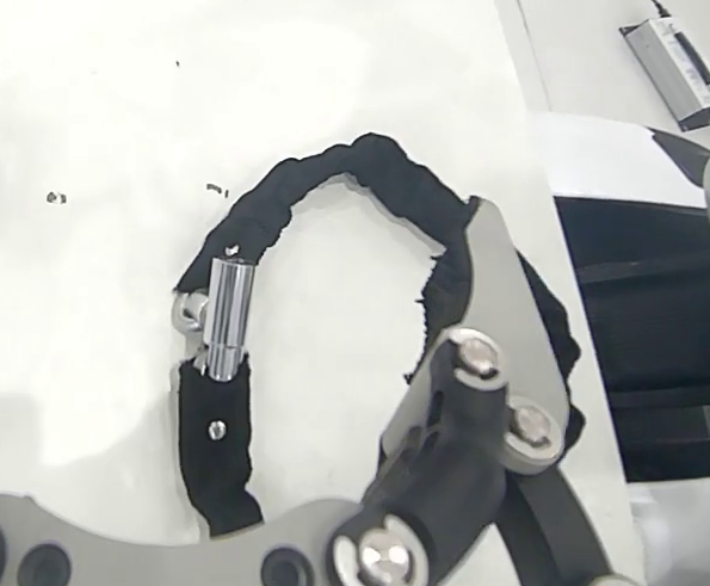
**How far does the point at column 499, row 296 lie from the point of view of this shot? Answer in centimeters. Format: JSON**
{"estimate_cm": 11.1}

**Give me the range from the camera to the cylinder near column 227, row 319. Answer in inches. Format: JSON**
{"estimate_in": 9.1}

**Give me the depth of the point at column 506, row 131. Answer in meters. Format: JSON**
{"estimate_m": 0.385}

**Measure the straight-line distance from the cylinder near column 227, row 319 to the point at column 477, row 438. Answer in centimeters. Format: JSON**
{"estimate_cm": 15.6}

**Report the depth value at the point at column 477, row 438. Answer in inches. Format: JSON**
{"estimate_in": 3.5}

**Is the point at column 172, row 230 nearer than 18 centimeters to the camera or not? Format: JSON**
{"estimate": false}

